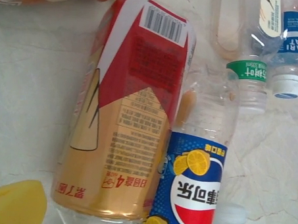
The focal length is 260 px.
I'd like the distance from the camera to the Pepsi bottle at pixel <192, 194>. 17.6 cm
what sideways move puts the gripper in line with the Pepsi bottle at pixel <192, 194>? 1.3 cm right
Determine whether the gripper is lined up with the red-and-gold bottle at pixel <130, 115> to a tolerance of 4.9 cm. yes
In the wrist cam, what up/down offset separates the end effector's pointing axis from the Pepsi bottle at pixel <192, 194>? 6.6 cm down
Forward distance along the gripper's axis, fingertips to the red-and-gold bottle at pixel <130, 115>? 6.4 cm
